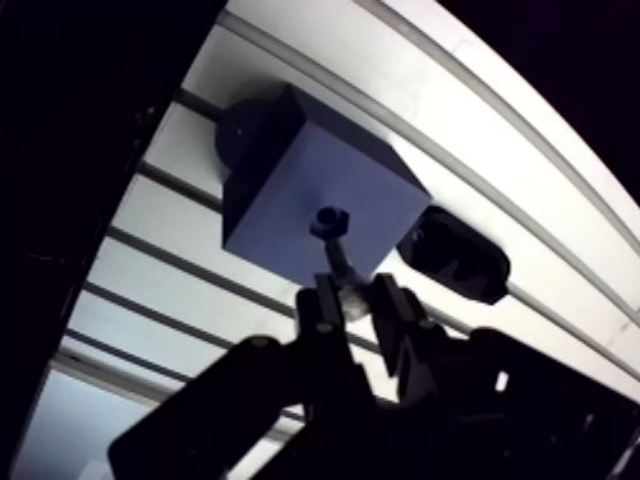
Query: The point at (x=382, y=184) from the blue block @ (x=291, y=179), distance?
Result: 4.2 cm.
Query: what is distance between the point at (x=391, y=401) and the point at (x=96, y=432)
Result: 26.5 cm.
Query: How distant is the point at (x=539, y=111) from the point at (x=224, y=310)?
Result: 25.7 cm.
Query: Range to the blue block @ (x=291, y=179)?
Result: 21.7 cm.
Query: Check whether the distance from the camera to the point at (x=286, y=437) exceeds 70 cm.
Result: No.
Query: How far off is the point at (x=382, y=184) from whoever took this picture?
Result: 22.6 cm.
Query: Please tell me the depth of the point at (x=162, y=312) as seen from the camera.
Result: 33.1 cm.
